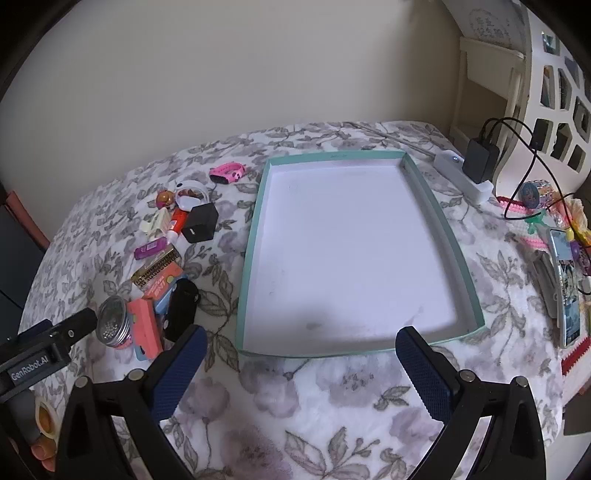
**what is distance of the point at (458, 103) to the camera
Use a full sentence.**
The z-distance from the camera to the point at (458, 103) is 37.8 centimetres.

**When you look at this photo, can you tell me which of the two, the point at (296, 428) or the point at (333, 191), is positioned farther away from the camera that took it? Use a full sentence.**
Between the point at (296, 428) and the point at (333, 191), the one lying at greater depth is the point at (333, 191).

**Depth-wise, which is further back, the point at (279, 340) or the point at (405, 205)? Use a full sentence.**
When the point at (279, 340) and the point at (405, 205) are compared by camera distance, the farther is the point at (405, 205).

